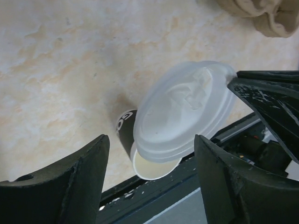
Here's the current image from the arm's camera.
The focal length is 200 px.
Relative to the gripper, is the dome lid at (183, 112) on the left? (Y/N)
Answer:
N
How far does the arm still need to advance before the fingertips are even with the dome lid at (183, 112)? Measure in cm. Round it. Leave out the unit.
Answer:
2
